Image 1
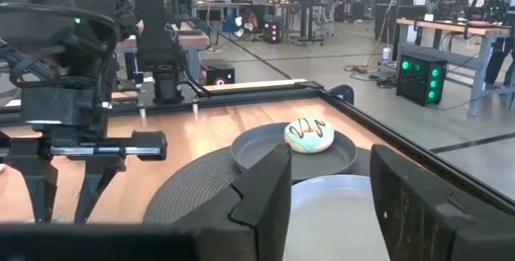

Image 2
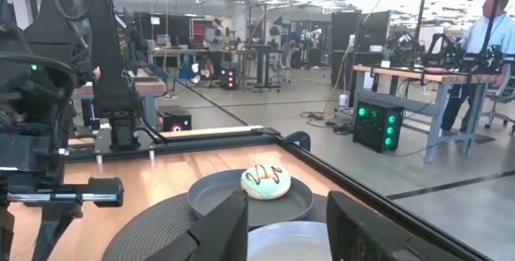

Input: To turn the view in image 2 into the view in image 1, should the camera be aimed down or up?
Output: down
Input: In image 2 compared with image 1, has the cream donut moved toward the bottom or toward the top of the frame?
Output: toward the bottom
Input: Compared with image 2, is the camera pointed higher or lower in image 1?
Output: lower
